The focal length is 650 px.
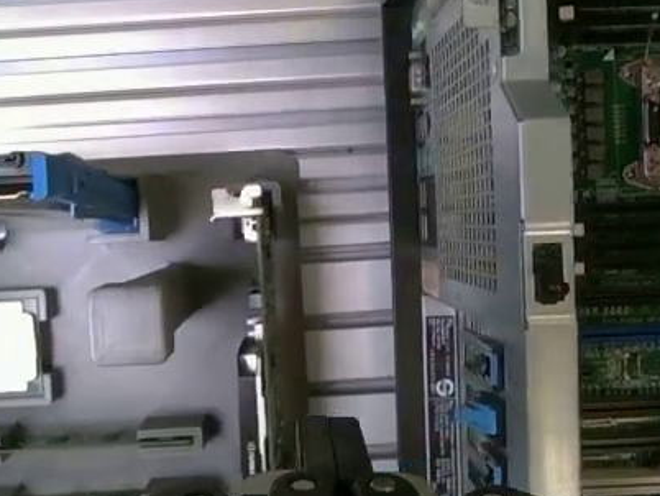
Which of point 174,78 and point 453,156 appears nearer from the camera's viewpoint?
point 453,156

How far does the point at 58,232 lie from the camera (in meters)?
0.357

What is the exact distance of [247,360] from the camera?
0.298 meters

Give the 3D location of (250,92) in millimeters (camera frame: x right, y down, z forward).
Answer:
(-47, -91, 375)

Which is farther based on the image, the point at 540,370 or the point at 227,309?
the point at 227,309

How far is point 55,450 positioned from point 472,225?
0.843 feet

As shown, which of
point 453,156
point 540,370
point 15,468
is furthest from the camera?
point 15,468

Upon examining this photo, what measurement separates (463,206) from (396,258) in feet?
0.293

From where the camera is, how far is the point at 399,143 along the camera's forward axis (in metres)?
0.362

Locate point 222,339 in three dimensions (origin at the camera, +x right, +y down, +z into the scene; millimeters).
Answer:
(-61, 52, 365)

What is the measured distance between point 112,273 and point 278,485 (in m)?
0.276

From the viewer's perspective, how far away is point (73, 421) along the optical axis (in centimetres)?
36.1

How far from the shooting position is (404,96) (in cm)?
35.9

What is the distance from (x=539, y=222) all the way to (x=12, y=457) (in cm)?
31.6

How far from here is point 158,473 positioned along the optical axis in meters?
0.364

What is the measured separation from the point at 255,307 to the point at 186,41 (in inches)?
6.76

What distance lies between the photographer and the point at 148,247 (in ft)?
1.184

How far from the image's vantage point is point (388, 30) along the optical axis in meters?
0.362

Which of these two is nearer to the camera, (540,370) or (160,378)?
(540,370)

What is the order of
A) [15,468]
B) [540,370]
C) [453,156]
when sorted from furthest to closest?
[15,468], [453,156], [540,370]

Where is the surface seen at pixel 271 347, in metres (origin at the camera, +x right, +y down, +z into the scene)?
(-0.028, 0.046, 0.303)

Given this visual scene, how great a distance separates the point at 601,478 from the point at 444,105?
22.0cm

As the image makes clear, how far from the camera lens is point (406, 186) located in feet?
1.193
